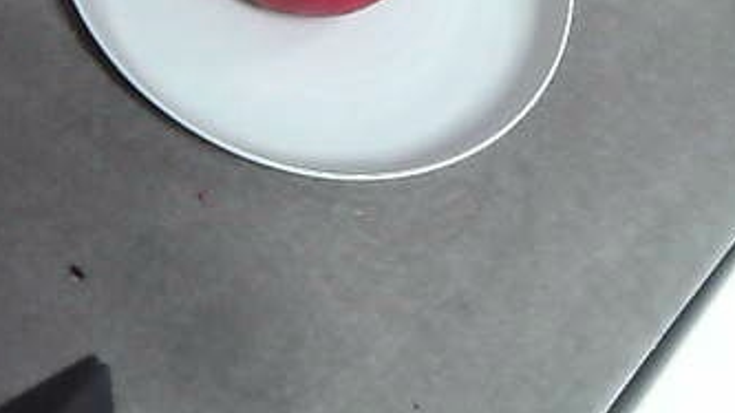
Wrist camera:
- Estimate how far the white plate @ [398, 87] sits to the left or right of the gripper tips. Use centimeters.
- Close to 2.4 cm left.
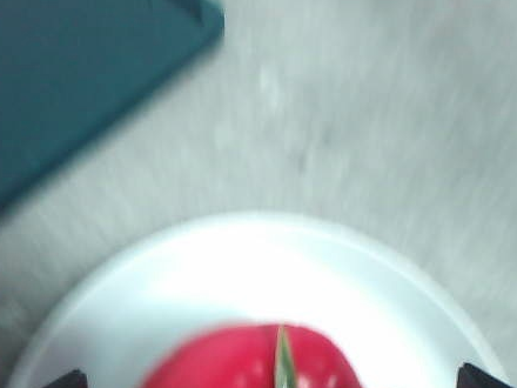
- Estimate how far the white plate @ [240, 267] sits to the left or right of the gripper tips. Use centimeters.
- Close to 1.6 cm left.
